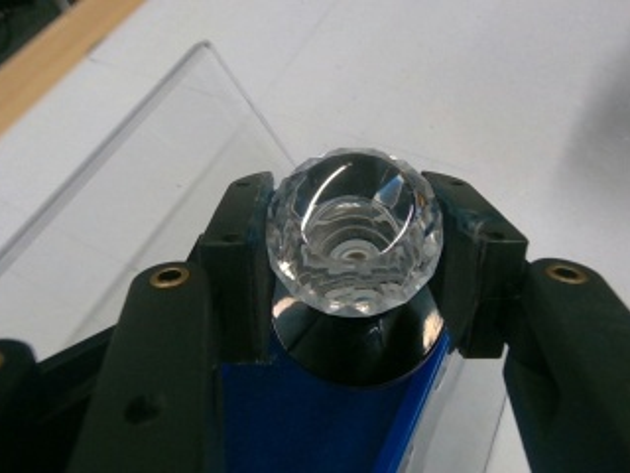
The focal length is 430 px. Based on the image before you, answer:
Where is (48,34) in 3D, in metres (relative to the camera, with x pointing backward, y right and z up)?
(-0.371, -0.230, 0.174)

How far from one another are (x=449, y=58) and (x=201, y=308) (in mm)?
250

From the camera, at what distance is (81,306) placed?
197 mm

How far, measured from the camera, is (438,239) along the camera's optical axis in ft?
0.302

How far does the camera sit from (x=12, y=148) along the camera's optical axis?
0.279 meters

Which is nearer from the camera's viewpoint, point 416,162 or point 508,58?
point 416,162

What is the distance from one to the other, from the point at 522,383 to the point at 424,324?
0.119 feet

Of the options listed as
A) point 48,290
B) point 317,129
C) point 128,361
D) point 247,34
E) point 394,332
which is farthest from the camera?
point 247,34

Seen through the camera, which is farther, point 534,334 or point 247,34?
point 247,34

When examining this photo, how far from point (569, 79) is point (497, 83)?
40mm

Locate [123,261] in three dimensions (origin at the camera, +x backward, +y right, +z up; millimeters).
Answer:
(-197, -87, -11)

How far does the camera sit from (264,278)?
0.090 metres

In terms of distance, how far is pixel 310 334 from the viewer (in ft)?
0.363

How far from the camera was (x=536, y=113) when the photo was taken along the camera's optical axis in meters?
0.232

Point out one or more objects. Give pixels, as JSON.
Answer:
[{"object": "faceted clear knob", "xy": [355, 231]}]

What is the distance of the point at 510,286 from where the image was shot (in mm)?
81

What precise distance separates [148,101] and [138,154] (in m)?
0.020

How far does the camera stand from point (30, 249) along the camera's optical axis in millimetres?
164
